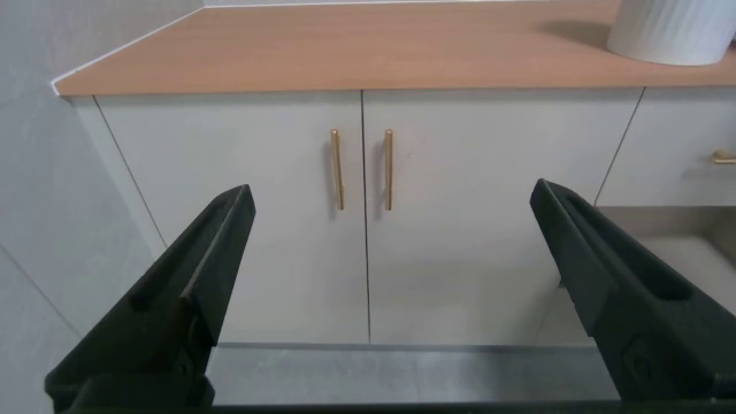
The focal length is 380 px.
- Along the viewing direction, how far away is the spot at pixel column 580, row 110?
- Around 53.6 centimeters
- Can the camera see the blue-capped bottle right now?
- No
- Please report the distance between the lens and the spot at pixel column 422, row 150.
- Around 58.3 centimeters
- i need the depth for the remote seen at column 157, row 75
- The camera can't see the remote from here.
